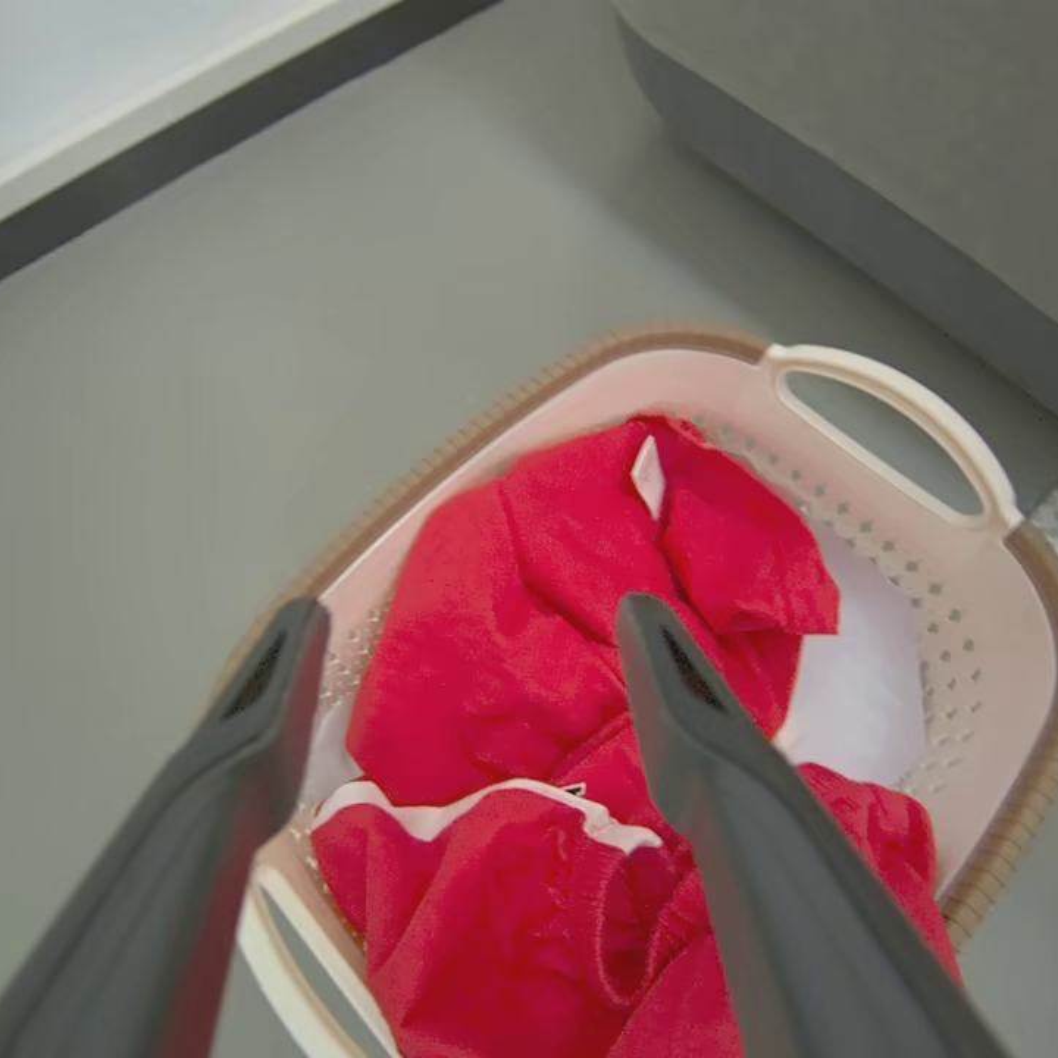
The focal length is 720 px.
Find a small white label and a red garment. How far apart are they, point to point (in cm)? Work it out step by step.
Small white label: at (650, 479), depth ≈ 34.1 cm
Red garment: at (532, 927), depth ≈ 23.6 cm
Offset across the image ≈ 17.4 cm
Depth offset = 34.1 − 23.6 = 10.5 cm
Total distance = √(offset across the image² + depth offset²) = √(17.4² + 10.5²) = 20.3 cm
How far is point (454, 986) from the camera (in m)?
0.222
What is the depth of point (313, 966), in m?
0.241
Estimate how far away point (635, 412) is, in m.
0.339
